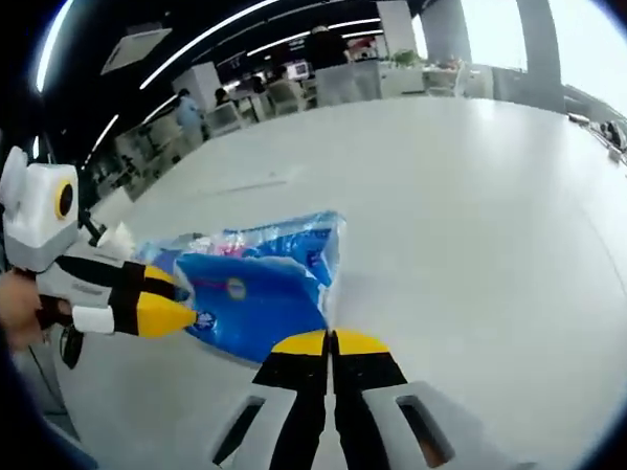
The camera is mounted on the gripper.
1. What's the depth of pixel [457, 323] in this frame? Give it in mm.
121 millimetres
2. Pixel [322, 209] is how far from the camera? Give it in mm.
259 millimetres
3. Please report the distance between the lens and pixel [446, 87]. Give it in mm.
2049 millimetres
4. In this image, which is closer: pixel [255, 75] or pixel [454, 226]?
pixel [454, 226]
5. farther from camera: pixel [169, 165] than pixel [207, 185]?
yes
6. Any idea how far pixel [457, 323] is from pixel [169, 165]? Give it in mm.
4963 millimetres
7. How far are pixel [207, 185] and pixel [454, 226] from each other? Give it in mm.
469 millimetres
8. I want to know how far pixel [255, 75] is from pixel [446, 87]. Give it in mm.
2770 millimetres
